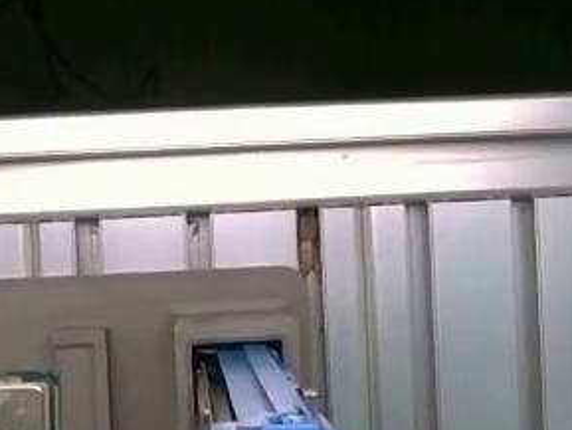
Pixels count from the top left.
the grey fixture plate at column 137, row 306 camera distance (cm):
27.2
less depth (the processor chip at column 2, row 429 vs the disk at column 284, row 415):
disk
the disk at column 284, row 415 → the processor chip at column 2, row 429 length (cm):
13.3
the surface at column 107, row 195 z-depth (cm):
27.8
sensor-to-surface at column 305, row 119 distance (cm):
28.5
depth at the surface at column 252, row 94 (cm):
111.6
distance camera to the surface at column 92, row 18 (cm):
109.1
